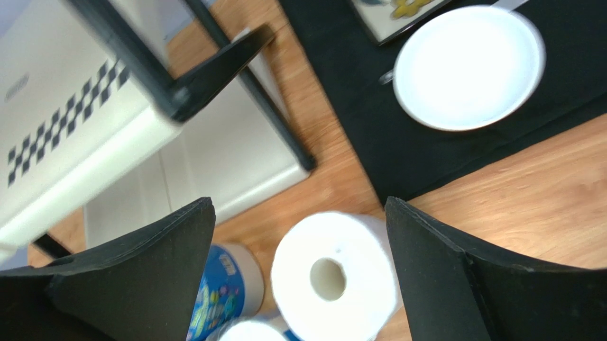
Rotate the picture 90 degrees clockwise: which edge, bottom or top, is the white plate @ (466, 67) now closer to?
Answer:
bottom
The white plate @ (466, 67) would linger in the frame longest under a pan in which direction, right or left?
Answer:
right
